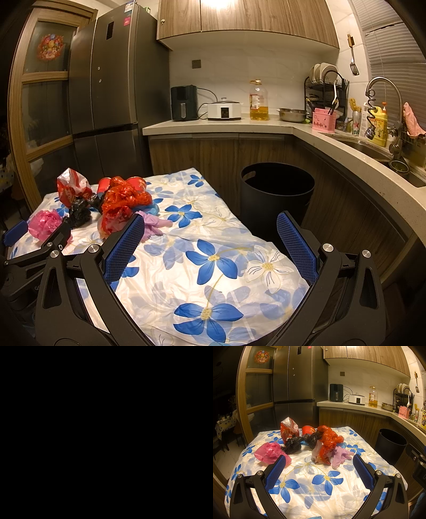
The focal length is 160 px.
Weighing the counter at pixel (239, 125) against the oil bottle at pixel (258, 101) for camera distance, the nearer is the counter.
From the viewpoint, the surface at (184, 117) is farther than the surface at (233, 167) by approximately 177 millimeters.
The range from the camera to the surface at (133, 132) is 915 millimeters.
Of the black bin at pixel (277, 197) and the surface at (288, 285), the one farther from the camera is the black bin at pixel (277, 197).
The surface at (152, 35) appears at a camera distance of 882 millimeters.
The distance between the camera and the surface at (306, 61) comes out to 1103 millimeters.
